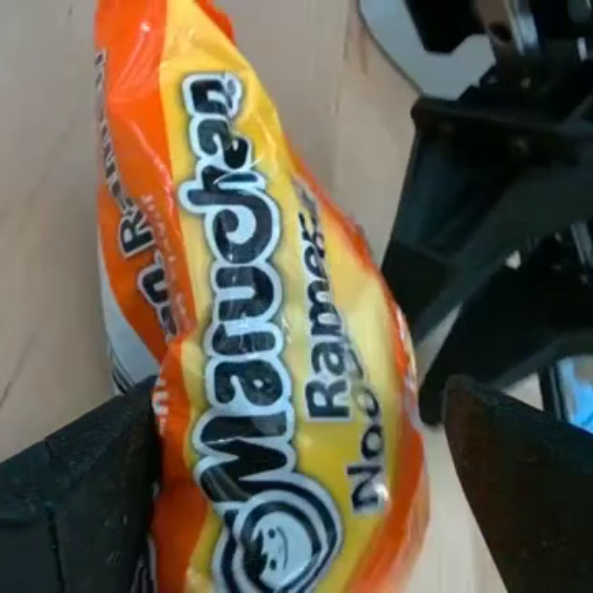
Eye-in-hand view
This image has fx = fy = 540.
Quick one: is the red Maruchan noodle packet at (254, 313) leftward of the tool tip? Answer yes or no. Yes.
